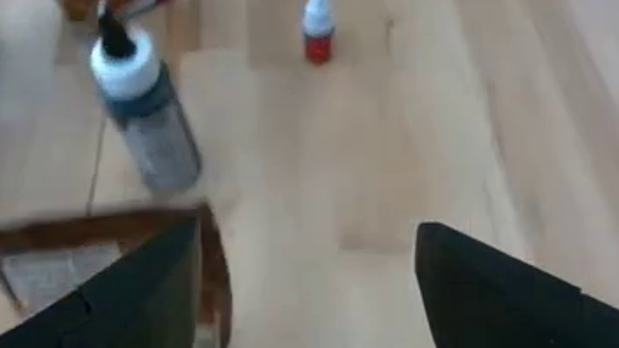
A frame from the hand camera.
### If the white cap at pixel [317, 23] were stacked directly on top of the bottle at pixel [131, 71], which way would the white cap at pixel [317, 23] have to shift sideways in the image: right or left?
Left

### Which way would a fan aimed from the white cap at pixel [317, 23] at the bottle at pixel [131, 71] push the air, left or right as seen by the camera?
Left

